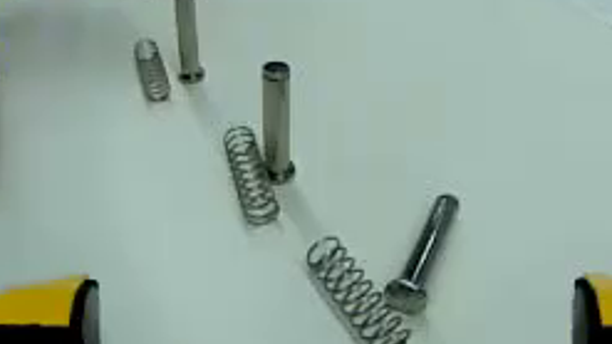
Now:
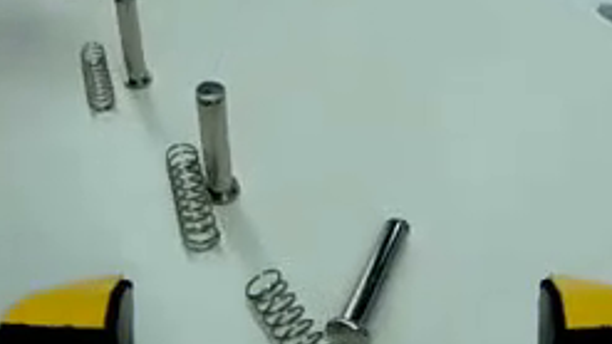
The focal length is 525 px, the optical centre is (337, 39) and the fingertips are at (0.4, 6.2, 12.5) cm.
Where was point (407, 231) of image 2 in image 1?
[456, 207]
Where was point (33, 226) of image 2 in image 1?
[87, 204]
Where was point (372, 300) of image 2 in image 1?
[429, 265]
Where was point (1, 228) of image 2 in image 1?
[49, 209]
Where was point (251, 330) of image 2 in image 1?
[310, 295]
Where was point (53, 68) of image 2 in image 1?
[107, 60]
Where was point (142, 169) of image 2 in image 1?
[195, 156]
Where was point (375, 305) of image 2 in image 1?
[431, 271]
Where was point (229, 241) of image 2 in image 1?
[286, 215]
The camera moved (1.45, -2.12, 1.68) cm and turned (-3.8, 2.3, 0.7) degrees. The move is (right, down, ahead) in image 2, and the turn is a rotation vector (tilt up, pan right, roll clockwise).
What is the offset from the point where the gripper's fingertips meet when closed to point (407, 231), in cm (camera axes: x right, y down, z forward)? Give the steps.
Match in image 1: (456, 207)
Lens distortion: small
Corrected for the turn = (456, 207) rotated by (3.8, -2.3, -0.7) degrees = (434, 167)
Shift in y = 167 − 231 = -64 px
Pixels from centre = 167 − 39 = 128 px
Depth = (focal length × move down − pixels from centre × move ahead) ÷ shift = (525 × (-2.12) − 128 × 1.68) ÷ (-64) = (-1113 − 215.04) ÷ (-64) = -1328.04 ÷ (-64) = 20.8 cm
Right of the camera ≈ 2.9 cm
Down from the camera ≈ 8.0 cm
From the fingertips = (right, down, depth) − fingertips = (2.9, 8.0, 20.8) − (0.4, 6.2, 12.5) = (2.5, 1.8, 8.3) cm
Is that point where the fingertips would close? no
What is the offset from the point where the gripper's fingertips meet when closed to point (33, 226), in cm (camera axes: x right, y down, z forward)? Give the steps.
Match in image 1: (87, 204)
Lens distortion: too large to triangulate
Depth by eye ≈ 19.1 cm
Right of the camera ≈ -13.3 cm
Down from the camera ≈ 8.2 cm
From the fingertips = (right, down, depth) − fingertips = (-13.3, 8.2, 19.1) − (0.4, 6.2, 12.5) = (-13.7, 2.0, 6.6) cm
Is that point where the fingertips would close? no
